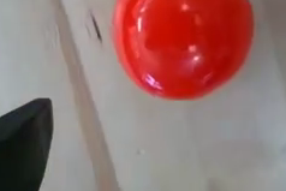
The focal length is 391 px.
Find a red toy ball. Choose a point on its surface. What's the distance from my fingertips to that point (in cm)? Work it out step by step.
Where the fingertips would meet: at (194, 119), depth: about 11.0 cm
Red toy ball: at (183, 28), depth: about 13.4 cm
Forward = object depth - fingertip depth = 13.4 - 11.0 = 2.4 cm
Right of the fingertips: about -0.1 cm
Down from the fingertips: about -2.7 cm
Total distance = sqrt(forward^2 + right^2 + down^2) = sqrt(2.4^2 + (-0.1)^2 + (-2.7)^2) = 3.6 cm
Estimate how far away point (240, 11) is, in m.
0.14
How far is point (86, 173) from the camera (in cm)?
19.8
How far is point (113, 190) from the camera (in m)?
0.20
